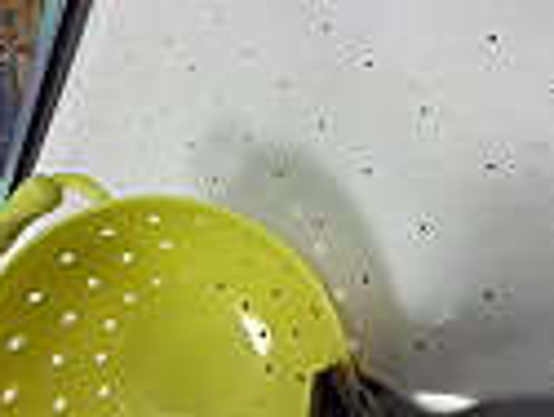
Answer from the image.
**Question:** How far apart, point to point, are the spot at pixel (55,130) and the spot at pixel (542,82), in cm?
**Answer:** It's about 28.6 cm.

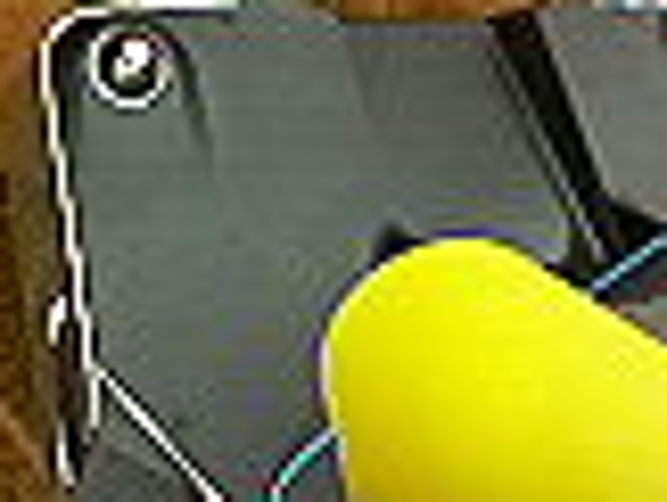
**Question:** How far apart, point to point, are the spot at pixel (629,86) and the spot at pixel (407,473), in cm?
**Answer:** It's about 60.3 cm.

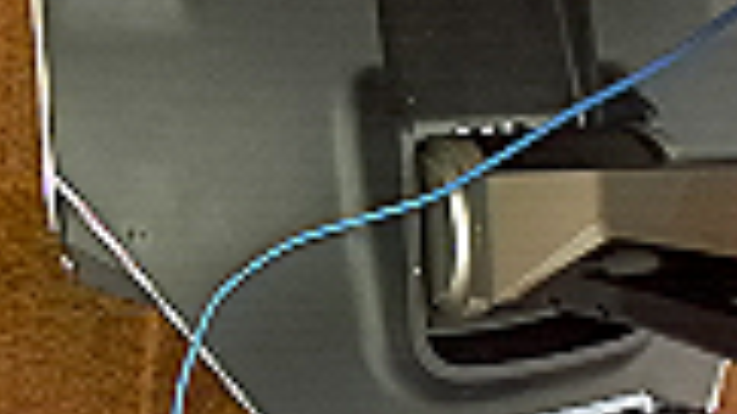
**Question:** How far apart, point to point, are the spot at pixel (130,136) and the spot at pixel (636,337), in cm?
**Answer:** It's about 38.7 cm.

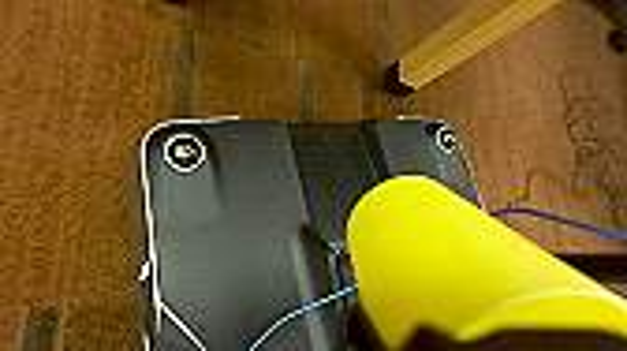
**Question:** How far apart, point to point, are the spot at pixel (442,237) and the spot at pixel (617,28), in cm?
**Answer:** It's about 298.7 cm.

